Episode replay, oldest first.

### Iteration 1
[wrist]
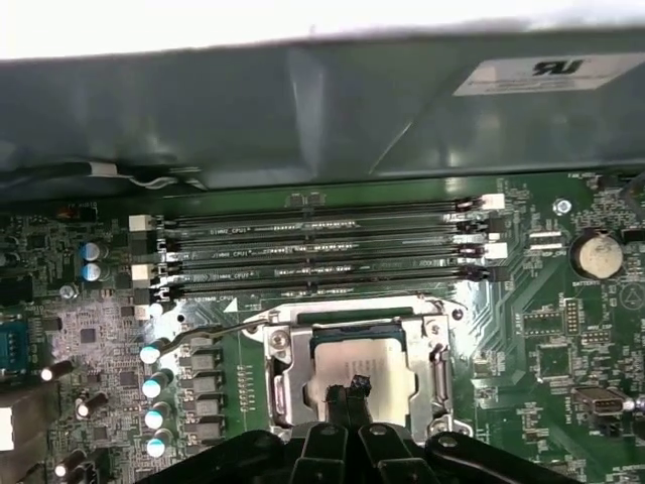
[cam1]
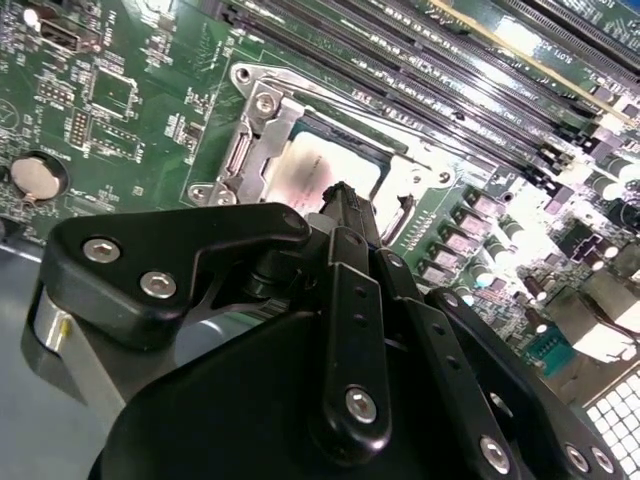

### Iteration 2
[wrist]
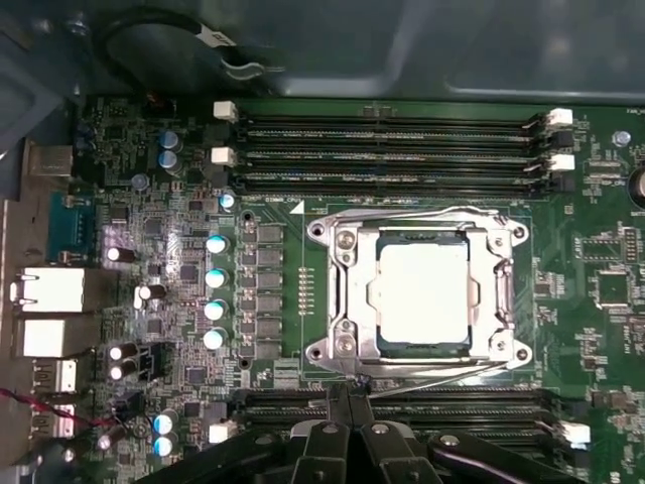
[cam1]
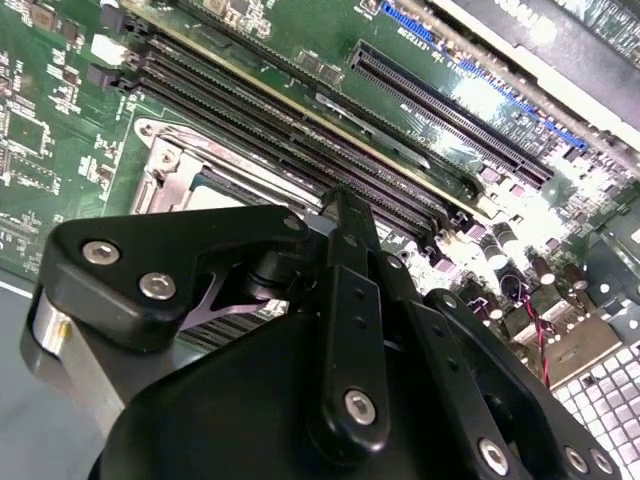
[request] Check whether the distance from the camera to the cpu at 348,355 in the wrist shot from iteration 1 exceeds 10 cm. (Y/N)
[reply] Y
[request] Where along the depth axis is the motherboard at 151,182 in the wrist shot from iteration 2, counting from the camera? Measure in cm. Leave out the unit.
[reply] 18.6
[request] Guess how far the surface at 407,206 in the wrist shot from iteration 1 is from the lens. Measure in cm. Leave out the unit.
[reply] 18.2
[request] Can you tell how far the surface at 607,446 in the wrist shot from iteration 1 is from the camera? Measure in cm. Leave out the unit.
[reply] 18.8
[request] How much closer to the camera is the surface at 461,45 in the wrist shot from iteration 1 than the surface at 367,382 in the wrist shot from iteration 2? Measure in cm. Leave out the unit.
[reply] 11.6
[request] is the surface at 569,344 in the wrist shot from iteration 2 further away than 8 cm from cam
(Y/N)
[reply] Y
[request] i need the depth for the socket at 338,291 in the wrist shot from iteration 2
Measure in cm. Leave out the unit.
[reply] 18.1
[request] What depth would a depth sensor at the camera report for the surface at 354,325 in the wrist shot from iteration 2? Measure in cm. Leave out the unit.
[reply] 17.8
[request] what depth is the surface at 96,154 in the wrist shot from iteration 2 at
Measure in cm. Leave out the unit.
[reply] 18.5
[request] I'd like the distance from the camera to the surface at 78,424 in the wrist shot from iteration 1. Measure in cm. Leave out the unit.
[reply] 18.3
